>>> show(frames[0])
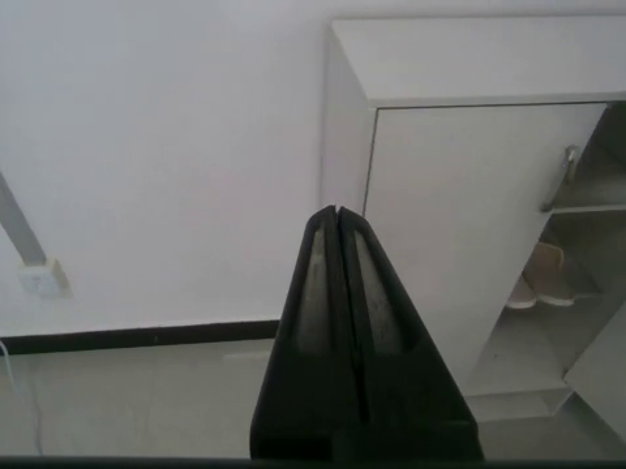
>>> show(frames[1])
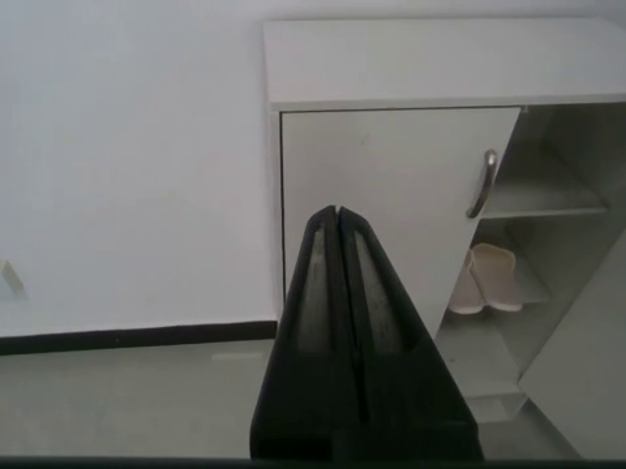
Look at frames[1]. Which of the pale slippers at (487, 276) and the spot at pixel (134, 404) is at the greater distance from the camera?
the spot at pixel (134, 404)

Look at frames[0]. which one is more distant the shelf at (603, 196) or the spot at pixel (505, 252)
the shelf at (603, 196)

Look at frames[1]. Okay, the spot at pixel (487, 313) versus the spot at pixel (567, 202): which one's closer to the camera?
the spot at pixel (567, 202)

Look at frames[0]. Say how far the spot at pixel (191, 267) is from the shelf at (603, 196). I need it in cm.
74.5 centimetres

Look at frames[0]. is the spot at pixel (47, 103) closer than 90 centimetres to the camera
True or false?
true

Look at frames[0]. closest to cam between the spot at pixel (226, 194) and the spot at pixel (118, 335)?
the spot at pixel (226, 194)

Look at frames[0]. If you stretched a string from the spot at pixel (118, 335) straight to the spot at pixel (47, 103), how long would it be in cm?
57.5 centimetres

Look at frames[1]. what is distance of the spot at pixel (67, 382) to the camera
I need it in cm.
96.6 centimetres

